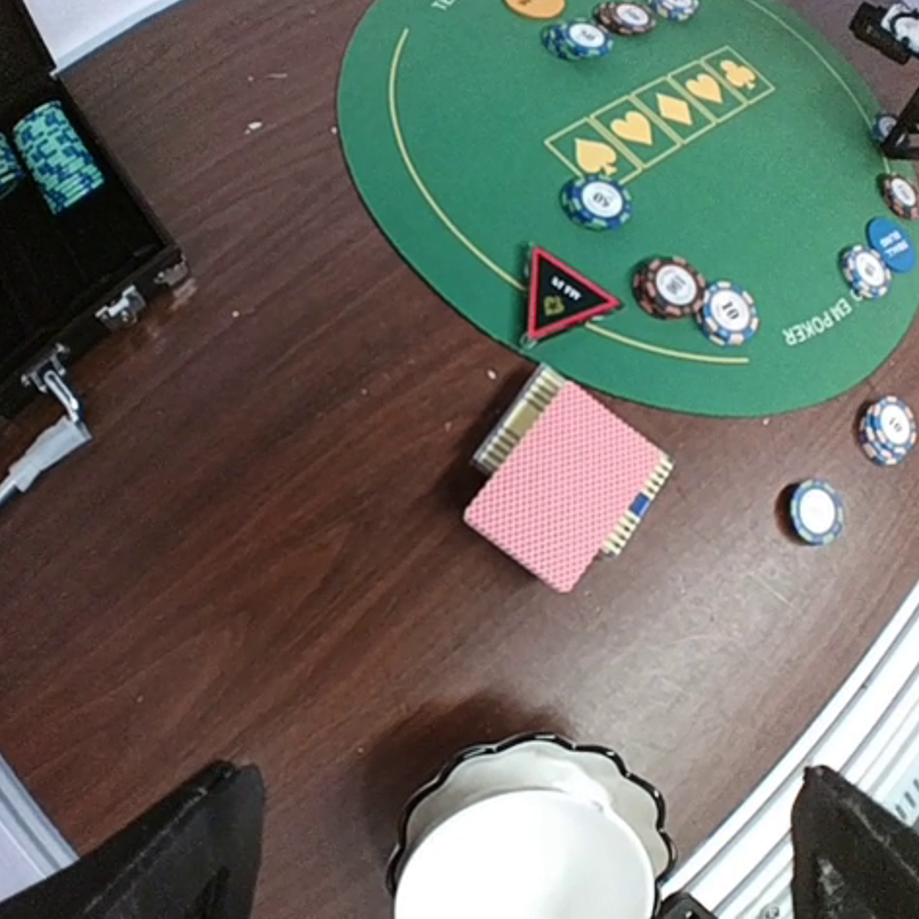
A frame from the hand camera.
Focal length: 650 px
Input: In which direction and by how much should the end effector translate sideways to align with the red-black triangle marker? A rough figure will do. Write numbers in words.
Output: Three centimetres to the right
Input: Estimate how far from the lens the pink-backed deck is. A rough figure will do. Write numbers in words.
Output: Thirty-two centimetres
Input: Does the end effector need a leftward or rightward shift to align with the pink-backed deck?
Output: Right
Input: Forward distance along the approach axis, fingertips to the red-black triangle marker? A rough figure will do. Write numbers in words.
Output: Thirty-one centimetres
